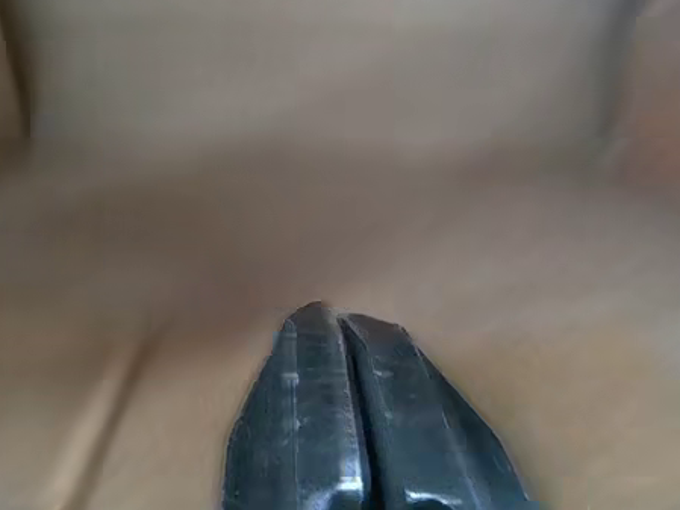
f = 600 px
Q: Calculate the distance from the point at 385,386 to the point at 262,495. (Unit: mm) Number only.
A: 20
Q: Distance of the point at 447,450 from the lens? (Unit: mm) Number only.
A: 66
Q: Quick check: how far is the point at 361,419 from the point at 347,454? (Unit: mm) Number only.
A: 6
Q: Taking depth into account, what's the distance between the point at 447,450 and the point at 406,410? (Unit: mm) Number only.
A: 6
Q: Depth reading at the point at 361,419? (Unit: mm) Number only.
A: 69
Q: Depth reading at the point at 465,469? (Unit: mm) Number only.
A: 65
